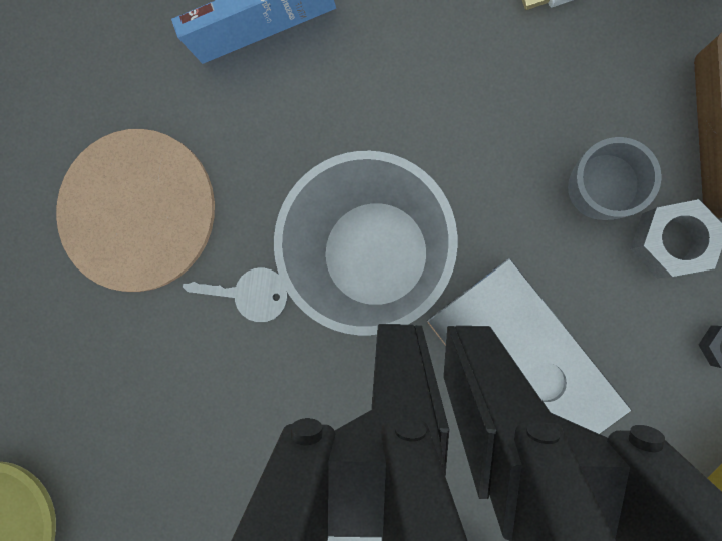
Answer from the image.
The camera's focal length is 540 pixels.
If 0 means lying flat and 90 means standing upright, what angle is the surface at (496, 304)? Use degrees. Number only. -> 0
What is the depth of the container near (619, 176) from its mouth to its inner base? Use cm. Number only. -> 1.7
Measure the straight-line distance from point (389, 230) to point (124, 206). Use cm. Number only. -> 14.3
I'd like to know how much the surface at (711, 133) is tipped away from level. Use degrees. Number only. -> 90
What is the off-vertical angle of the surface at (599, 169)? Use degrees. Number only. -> 90
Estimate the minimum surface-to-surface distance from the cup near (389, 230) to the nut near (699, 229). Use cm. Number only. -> 9.1
